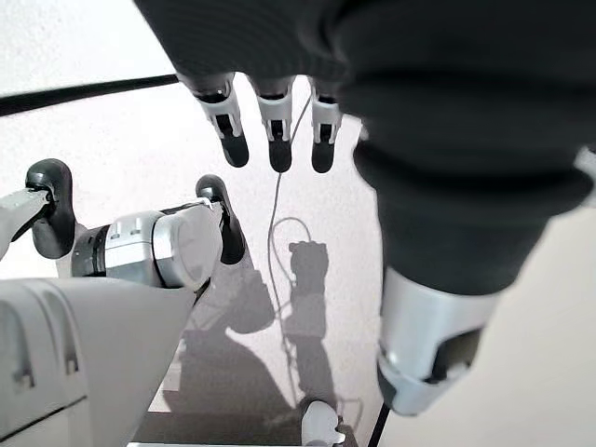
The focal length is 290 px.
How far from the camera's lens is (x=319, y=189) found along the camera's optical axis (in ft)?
2.060

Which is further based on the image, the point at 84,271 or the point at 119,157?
the point at 119,157

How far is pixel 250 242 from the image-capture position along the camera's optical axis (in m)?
0.639

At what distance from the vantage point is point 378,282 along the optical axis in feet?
2.256

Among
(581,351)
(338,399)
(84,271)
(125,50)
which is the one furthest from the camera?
(338,399)

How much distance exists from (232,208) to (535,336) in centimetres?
58.5

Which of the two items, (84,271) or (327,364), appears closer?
(84,271)

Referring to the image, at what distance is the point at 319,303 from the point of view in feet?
2.240

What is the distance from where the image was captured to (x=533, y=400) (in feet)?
1.426

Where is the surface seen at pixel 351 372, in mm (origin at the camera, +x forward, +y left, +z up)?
(718, -148, -319)

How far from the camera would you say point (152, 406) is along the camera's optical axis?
2.266 ft

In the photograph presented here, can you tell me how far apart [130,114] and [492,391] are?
83.9 cm

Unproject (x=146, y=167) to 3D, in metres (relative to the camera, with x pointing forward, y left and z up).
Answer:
(0.577, 0.293, 0.159)

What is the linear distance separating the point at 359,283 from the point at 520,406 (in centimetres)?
34.5

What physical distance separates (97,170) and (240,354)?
50.0 cm

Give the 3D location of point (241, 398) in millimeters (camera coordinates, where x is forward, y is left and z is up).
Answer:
(708, 126, -376)

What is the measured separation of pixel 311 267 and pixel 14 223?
1.727ft

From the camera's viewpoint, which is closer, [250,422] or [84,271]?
[84,271]

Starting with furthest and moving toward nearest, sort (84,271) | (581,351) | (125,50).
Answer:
(125,50) > (581,351) > (84,271)

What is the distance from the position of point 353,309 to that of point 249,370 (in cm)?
29.5

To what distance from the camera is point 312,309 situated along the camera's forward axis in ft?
2.244

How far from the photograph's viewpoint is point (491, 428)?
49.3 centimetres

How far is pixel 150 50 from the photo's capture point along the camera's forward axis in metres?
0.530
